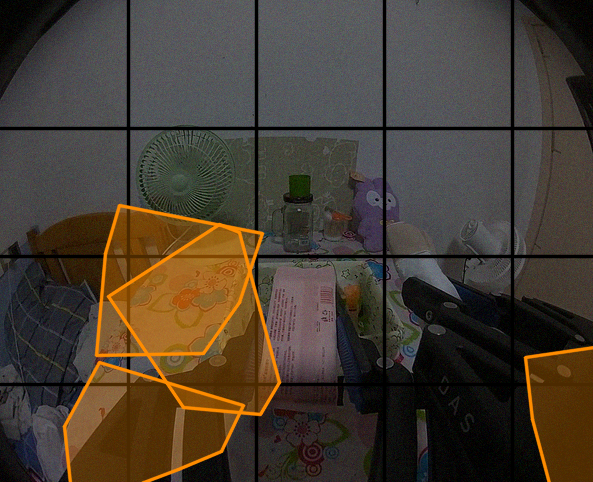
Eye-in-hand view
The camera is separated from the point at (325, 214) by 623 mm.
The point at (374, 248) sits 572 mm from the camera.
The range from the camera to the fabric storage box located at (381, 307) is 265 mm.
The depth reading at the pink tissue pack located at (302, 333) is 114 mm.
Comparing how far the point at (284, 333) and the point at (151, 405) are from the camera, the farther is the point at (284, 333).
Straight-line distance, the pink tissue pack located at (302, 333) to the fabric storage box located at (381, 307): 183 mm.
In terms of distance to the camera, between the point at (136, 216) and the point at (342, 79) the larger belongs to the point at (136, 216).
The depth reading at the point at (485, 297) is 92 mm.
